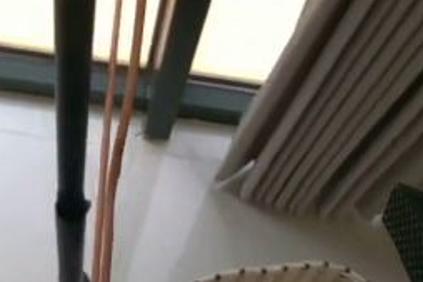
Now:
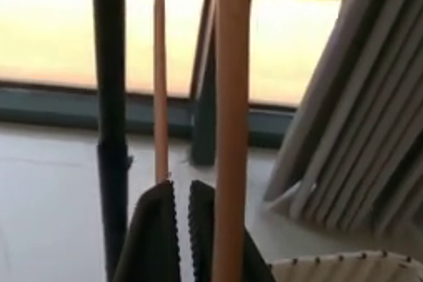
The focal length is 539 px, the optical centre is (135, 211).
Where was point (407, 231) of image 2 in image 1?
[350, 214]
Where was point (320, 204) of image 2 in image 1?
[271, 186]
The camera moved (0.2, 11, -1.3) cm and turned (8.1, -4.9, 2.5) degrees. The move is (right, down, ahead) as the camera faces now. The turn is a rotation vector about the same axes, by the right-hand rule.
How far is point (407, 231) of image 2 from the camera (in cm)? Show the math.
Match in image 1: (350, 214)
Lens distortion: small
Without the rotation = (350, 214) rotated by (-8.1, 4.9, -2.5) degrees = (410, 281)
Disparity in y = 281 - 231 = 50 px
Pixels from centre = 281 - 211 = 70 px
Depth = (focal length · move down - pixels from centre · move ahead) / disparity = (539 · 11 - 70 · (-1.3)) / 50 = (5929 - (-91)) / 50 = 6020 / 50 = 120.4 cm
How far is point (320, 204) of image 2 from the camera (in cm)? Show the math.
Match in image 1: (271, 186)
Lens distortion: small
Without the rotation = (271, 186) rotated by (-8.1, 4.9, -2.5) degrees = (322, 256)
Disparity in y = 256 - 204 = 52 px
Pixels from centre = 256 - 211 = 45 px
Depth = (focal length · move down - pixels from centre · move ahead) / disparity = (539 · 11 - 45 · (-1.3)) / 52 = (5929 - (-58.5)) / 52 = 5987.5 / 52 = 115.1 cm
